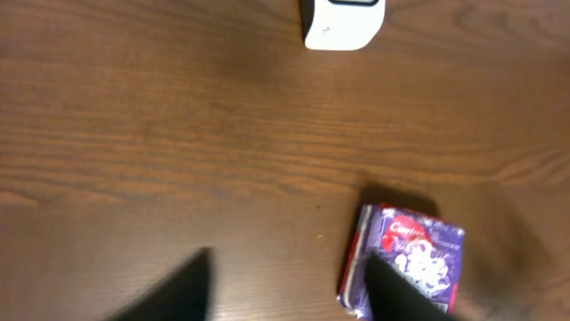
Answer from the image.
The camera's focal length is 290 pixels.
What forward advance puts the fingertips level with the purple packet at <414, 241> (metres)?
0.17
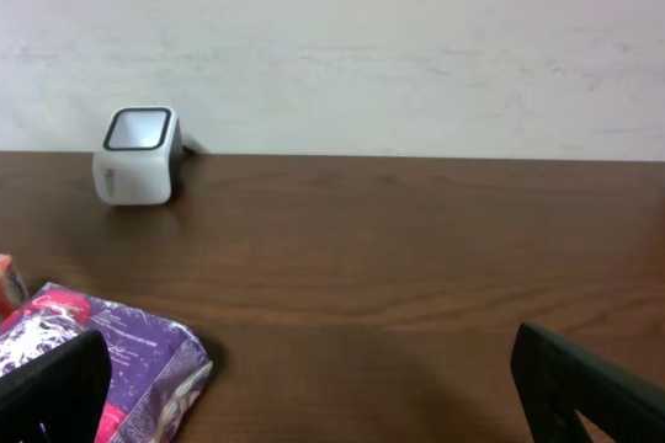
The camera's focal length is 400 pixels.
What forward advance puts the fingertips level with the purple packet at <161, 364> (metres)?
0.09
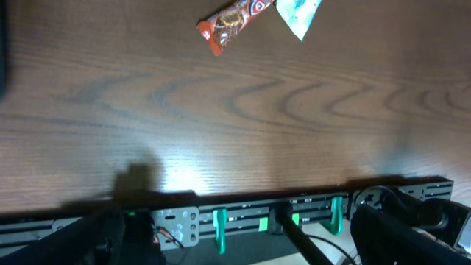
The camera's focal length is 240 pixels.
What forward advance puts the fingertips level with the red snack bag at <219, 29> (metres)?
0.31
